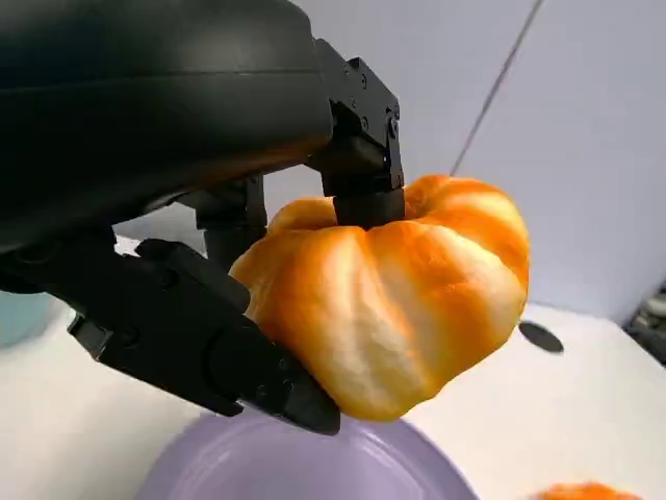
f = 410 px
Of the spot at pixel x=480, y=374 and the spot at pixel x=502, y=456, the more remote from the camera is the spot at pixel x=480, y=374.
Of the spot at pixel x=535, y=429 and the spot at pixel x=562, y=161, the camera is closer to the spot at pixel x=535, y=429.
Between the spot at pixel x=540, y=30 and the spot at pixel x=593, y=151, the more distant from the lens is the spot at pixel x=593, y=151.
The depth at the spot at pixel x=524, y=38 is 39.0 centimeters.
